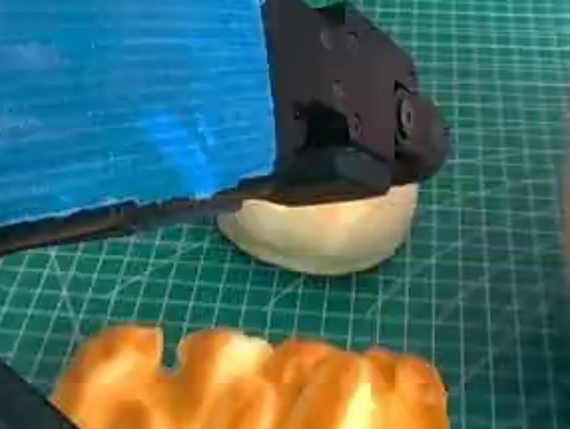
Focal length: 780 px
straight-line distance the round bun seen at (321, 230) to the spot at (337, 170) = 6 inches
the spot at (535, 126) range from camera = 14 inches
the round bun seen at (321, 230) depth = 10 inches
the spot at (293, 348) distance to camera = 9 inches
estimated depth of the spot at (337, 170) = 5 inches
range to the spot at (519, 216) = 12 inches
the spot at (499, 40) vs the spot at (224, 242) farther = the spot at (499, 40)
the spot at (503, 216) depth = 12 inches
